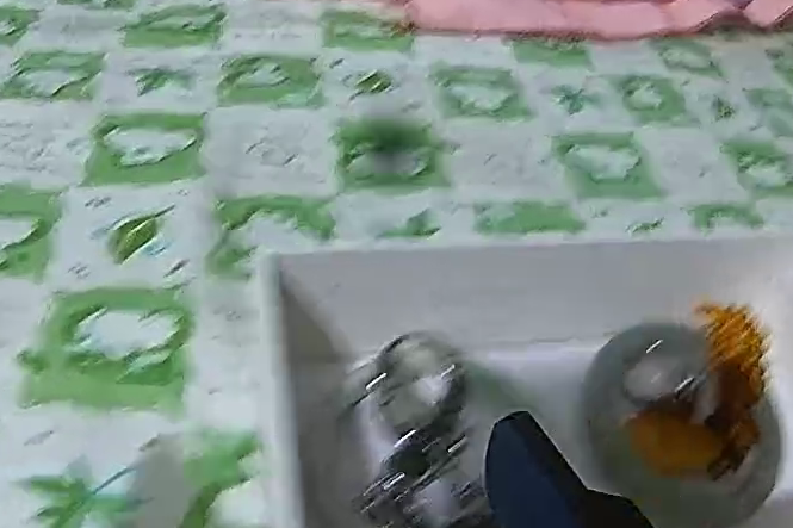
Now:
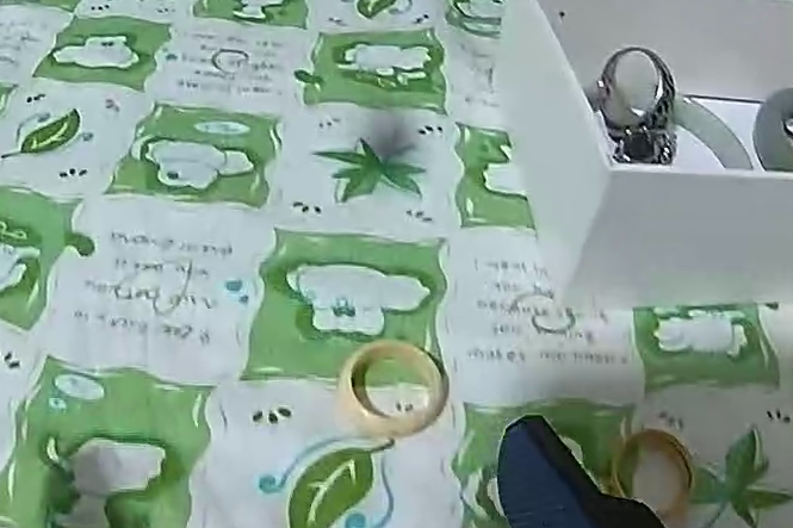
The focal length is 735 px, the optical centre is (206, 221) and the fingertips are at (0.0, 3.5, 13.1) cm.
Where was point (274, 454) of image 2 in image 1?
out of view
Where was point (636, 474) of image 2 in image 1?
out of view
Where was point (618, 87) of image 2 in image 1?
[395, 384]
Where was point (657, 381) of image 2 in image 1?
out of view
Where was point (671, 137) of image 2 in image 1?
[463, 432]
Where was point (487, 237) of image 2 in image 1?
out of view
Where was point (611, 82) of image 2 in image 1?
[389, 375]
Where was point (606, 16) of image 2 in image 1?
[384, 287]
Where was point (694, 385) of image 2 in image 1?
out of view
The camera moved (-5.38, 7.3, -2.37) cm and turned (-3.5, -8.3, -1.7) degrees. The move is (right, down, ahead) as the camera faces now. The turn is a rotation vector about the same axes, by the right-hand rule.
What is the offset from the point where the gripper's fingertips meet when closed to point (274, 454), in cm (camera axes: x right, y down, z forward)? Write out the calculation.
Same point in image 1: out of view, so can't triangulate
Estimated depth ≈ 14.5 cm
Right of the camera ≈ 1.4 cm
Down from the camera ≈ 4.8 cm
Offset = (right, down, depth) − fingertips = (1.4, 4.8, 14.5) − (0.0, 3.5, 13.1) = (1.4, 1.3, 1.4) cm
Between the fingers? maybe
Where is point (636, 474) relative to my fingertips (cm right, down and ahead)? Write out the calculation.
Same point in image 1: out of view, so can't triangulate
Estimated depth ≈ 13.1 cm
Right of the camera ≈ 9.2 cm
Down from the camera ≈ 5.4 cm
Offset = (right, down, depth) − fingertips = (9.2, 5.4, 13.1) − (0.0, 3.5, 13.1) = (9.2, 1.9, 0.0) cm
Between the fingers? no
